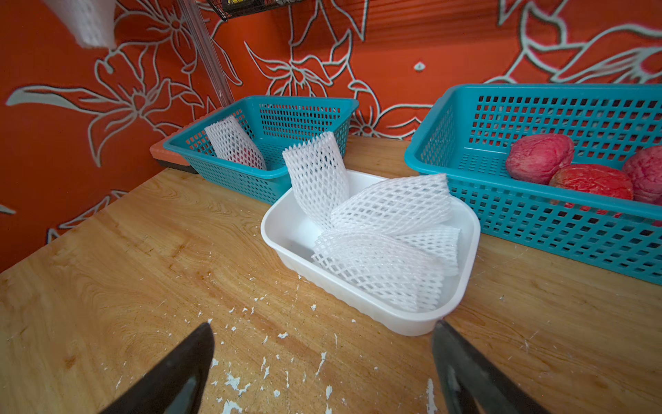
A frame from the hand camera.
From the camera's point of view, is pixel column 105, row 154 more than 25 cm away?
Yes.
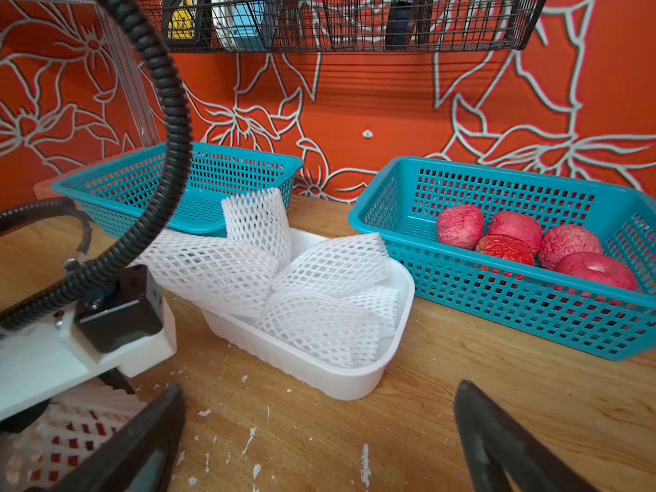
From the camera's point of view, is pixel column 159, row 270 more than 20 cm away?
Yes.
